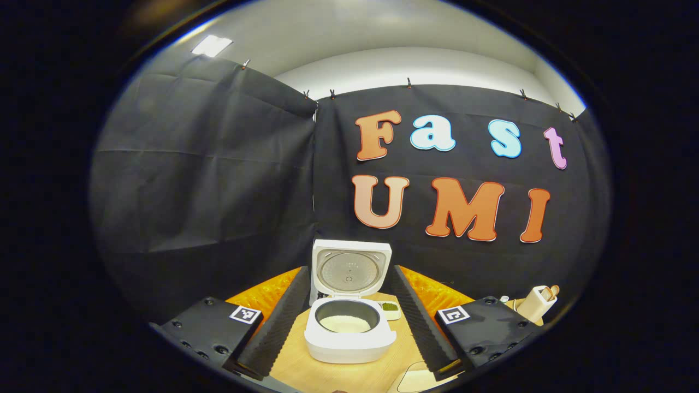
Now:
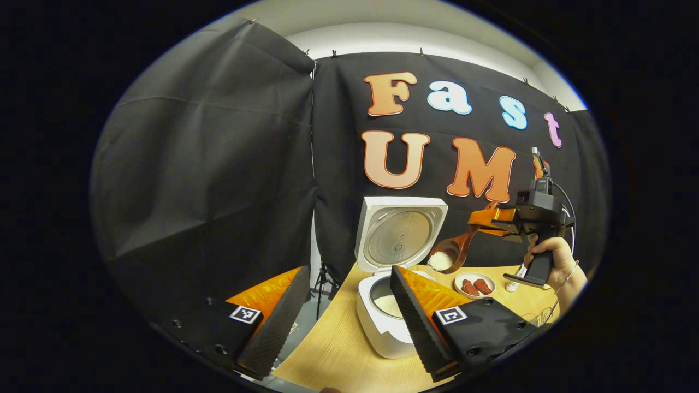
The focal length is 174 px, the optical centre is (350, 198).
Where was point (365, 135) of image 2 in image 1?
[354, 179]
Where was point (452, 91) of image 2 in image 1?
[436, 126]
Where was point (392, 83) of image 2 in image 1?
[378, 124]
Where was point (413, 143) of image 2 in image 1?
[394, 186]
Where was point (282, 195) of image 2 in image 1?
[282, 228]
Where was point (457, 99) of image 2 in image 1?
[441, 134]
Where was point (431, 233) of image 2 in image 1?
[379, 270]
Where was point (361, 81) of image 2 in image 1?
[353, 124]
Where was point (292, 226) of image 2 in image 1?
[290, 253]
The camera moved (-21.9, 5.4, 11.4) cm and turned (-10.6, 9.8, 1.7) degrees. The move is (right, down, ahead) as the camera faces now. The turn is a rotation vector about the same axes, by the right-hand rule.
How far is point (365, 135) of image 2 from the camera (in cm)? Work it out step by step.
In image 1: (354, 179)
Lens distortion: too large to triangulate
Depth ≈ 81.5 cm
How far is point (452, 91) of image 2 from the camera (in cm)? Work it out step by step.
In image 1: (436, 126)
Lens distortion: too large to triangulate
Depth ≈ 62.1 cm
